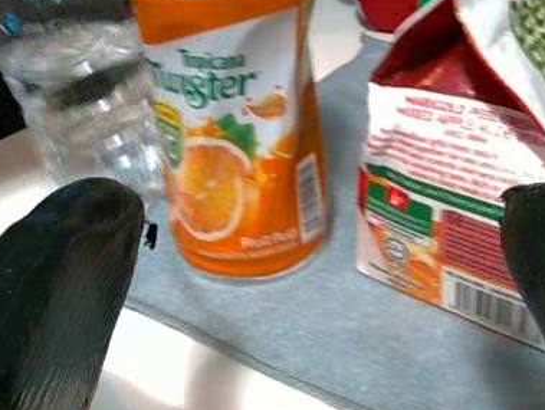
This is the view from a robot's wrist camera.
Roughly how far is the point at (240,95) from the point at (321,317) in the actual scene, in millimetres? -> 73 mm
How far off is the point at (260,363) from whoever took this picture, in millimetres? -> 180 mm
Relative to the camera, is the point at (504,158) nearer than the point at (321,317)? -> yes
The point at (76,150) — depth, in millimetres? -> 220 mm
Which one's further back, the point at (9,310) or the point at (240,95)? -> the point at (240,95)
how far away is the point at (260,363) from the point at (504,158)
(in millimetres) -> 92 mm
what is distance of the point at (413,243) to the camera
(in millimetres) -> 169 mm
